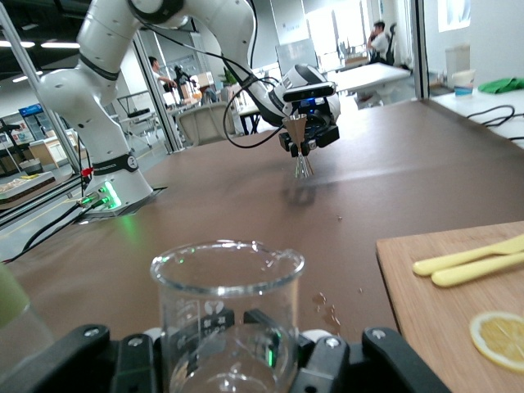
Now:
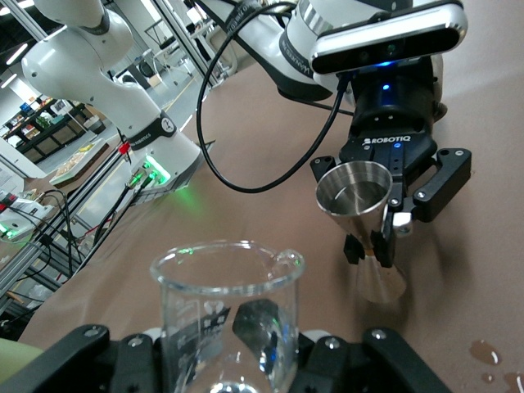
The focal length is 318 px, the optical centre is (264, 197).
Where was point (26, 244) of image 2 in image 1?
out of view
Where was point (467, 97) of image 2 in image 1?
[350, 182]
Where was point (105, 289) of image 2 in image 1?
[32, 279]
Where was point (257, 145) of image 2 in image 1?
[203, 193]
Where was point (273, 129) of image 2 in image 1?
[218, 185]
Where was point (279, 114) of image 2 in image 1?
[225, 176]
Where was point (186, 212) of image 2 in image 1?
[129, 230]
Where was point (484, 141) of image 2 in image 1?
[352, 204]
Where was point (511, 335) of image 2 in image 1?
[335, 290]
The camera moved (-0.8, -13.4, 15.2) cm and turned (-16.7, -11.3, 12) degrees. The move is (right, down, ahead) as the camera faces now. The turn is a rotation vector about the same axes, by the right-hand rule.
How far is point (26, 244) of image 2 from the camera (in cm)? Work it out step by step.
Same point in image 1: out of view, so can't triangulate
Depth ≈ 122.2 cm
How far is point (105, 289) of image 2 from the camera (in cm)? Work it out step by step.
Same point in image 1: (32, 279)
Lens distortion: small
With the camera's turn undone = (32, 279) rotated by (16.7, 11.3, -12) degrees = (134, 215)
Parallax in y = 215 - 289 = -74 px
Pixels from centre = 215 - 197 = 18 px
Depth = (focal length * move down - pixels from centre * move ahead) / parallax = (318 * (-13.4) - 18 * 15.2) / (-74) = (-4261.2 - 273.6) / (-74) = -4534.8 / (-74) = 61.3 cm
